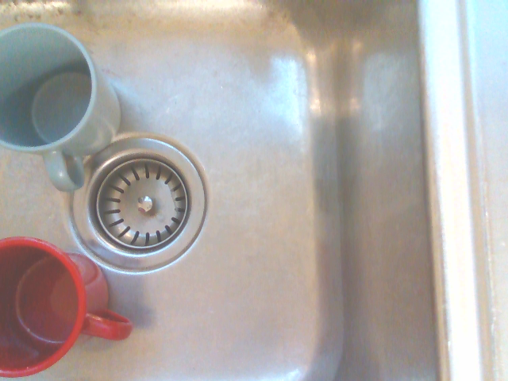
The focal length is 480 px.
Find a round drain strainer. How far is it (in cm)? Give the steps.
Pixel: (141, 198)
Endpoints: (97, 203), (186, 203)
Span in pixels = 186 − 97 = 89 px
Real span ≈ 7.7 cm
Distance = focal length × real span / span in pixels = 480 × 7.7 / 89 = 41.5 cm
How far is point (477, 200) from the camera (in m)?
0.205
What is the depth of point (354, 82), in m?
0.345
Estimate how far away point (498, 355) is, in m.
0.199
